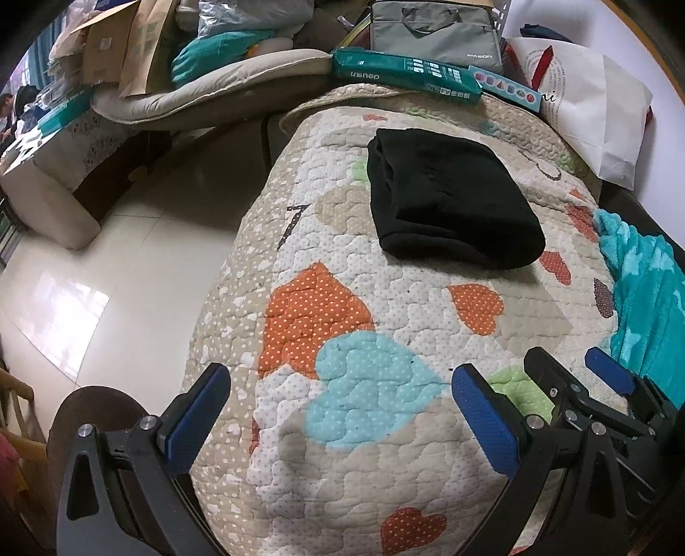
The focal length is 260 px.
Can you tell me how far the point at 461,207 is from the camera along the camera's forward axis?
0.203 m

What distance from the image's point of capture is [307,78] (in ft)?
1.336

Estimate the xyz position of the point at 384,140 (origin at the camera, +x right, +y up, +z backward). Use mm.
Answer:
(47, 163, -256)

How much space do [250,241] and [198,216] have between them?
0.602 m

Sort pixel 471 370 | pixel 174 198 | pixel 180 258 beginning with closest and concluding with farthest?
pixel 471 370 → pixel 180 258 → pixel 174 198

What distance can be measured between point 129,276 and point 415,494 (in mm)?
821

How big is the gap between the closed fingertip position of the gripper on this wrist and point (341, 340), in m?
0.058

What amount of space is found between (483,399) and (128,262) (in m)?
0.887

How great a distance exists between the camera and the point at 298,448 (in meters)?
0.146

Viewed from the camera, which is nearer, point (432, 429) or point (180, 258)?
point (432, 429)

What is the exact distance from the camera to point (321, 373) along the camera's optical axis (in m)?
0.174

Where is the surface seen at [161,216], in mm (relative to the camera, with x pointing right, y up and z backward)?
(-605, 238, -713)

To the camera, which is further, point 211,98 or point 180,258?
point 180,258

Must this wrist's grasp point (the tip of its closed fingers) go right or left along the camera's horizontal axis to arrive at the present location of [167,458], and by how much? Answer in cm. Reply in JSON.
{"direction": "left", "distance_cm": 5.1}

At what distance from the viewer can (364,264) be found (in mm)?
224

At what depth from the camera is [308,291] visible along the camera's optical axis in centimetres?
21.1

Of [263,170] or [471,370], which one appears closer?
[471,370]

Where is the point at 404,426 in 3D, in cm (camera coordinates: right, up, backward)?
(4.3, -9.4, -15.6)

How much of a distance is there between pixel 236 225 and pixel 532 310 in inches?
28.71

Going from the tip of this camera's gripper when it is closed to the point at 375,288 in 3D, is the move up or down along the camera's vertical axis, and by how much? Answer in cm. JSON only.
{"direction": "up", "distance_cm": 3.3}

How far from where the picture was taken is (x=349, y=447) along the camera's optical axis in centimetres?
14.7

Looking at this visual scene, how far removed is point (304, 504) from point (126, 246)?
0.889 metres

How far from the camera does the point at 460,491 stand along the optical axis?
4.99 inches

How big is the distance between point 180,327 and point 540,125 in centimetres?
102.6

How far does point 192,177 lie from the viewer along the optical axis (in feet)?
2.727

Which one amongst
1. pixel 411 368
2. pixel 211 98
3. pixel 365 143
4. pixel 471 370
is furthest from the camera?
pixel 211 98

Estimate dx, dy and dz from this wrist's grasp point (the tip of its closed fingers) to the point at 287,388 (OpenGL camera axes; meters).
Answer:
(-0.036, -0.035, -0.038)
